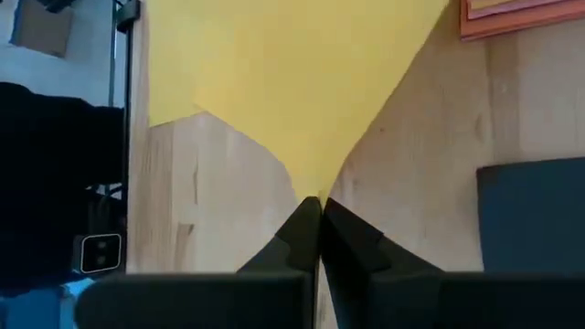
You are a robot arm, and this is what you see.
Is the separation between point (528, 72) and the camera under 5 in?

No

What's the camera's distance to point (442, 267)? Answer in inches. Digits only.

7.2

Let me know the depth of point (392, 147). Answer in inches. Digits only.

8.1

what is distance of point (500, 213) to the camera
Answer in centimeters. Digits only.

16.8

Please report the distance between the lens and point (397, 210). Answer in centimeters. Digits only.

20.1

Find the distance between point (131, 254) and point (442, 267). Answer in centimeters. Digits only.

36.7

